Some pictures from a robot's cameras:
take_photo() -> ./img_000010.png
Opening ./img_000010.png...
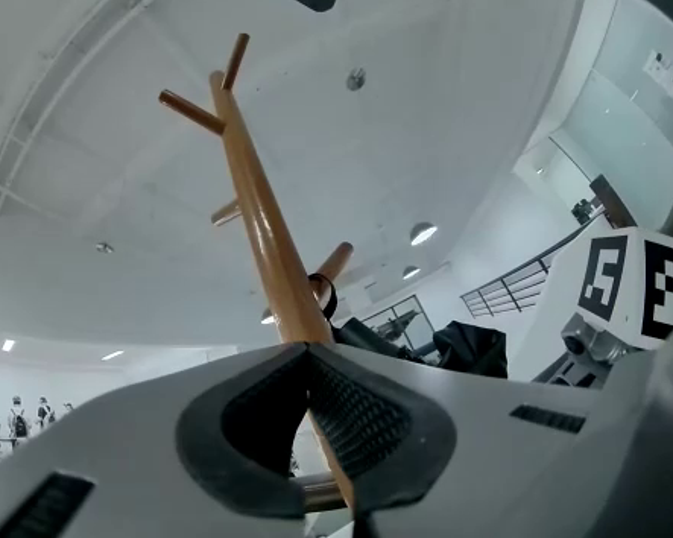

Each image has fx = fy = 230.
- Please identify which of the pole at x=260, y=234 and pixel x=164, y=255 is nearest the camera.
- That's the pole at x=260, y=234.
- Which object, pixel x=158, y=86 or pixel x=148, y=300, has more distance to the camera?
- I'd go with pixel x=148, y=300.
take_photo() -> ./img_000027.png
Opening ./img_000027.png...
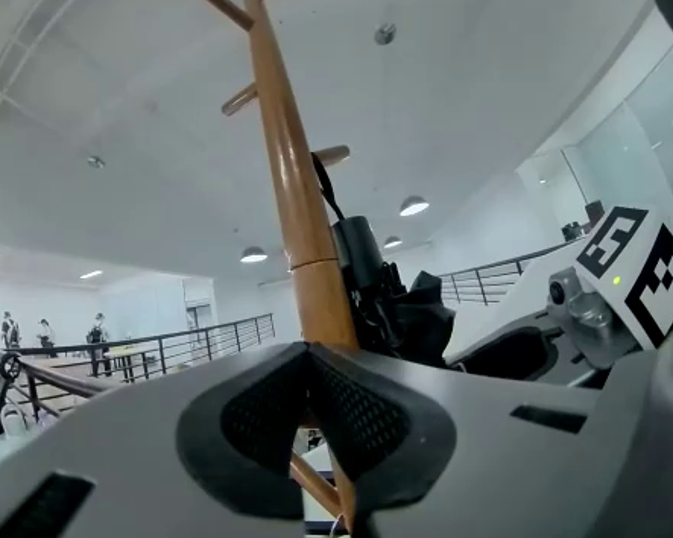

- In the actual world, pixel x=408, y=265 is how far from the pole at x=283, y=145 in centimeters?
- About 739 cm apart.
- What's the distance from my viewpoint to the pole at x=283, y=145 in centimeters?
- It's 15 cm away.
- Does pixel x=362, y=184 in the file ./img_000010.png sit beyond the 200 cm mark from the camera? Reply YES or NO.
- YES
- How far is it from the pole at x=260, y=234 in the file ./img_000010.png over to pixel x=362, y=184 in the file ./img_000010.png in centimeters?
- Estimated: 362 cm.
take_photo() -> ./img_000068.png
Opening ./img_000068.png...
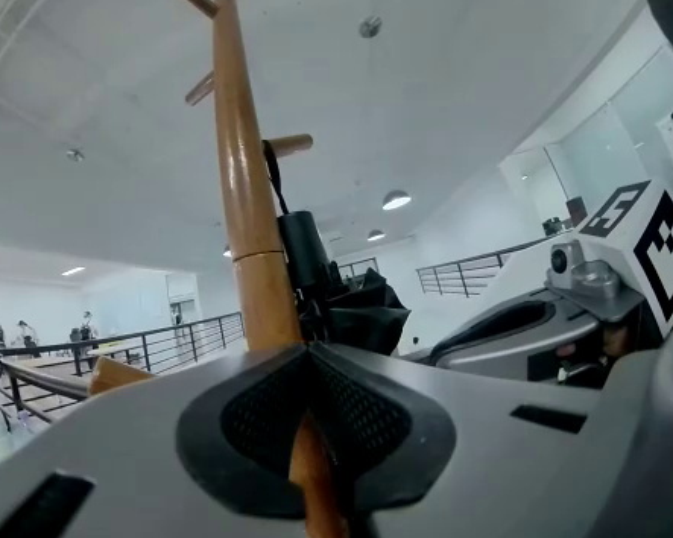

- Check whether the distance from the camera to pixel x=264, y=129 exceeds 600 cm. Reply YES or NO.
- NO
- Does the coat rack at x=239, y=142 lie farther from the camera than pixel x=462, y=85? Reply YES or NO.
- NO
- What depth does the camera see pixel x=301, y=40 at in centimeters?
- It's roughly 159 cm from the lens.
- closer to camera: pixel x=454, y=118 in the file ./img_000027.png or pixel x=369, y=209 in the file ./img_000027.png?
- Looks like pixel x=454, y=118 in the file ./img_000027.png.
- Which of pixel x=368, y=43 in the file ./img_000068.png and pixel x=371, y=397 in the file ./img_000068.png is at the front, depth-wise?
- I'd say pixel x=371, y=397 in the file ./img_000068.png.
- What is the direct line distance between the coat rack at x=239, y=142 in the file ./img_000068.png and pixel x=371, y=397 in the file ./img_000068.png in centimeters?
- Just about 16 cm.
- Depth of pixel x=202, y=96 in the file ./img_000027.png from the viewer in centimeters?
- About 181 cm.
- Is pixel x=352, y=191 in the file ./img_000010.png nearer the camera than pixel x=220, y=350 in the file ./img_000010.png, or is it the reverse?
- Pixel x=352, y=191 in the file ./img_000010.png sits closer.
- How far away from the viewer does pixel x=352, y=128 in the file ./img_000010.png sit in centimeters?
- It's 253 cm away.
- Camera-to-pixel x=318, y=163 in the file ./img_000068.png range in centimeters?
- It's about 365 cm away.
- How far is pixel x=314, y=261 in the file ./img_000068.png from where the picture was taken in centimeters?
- Approximately 15 cm.
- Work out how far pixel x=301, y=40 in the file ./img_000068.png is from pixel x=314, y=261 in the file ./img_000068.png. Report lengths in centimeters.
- ~268 cm
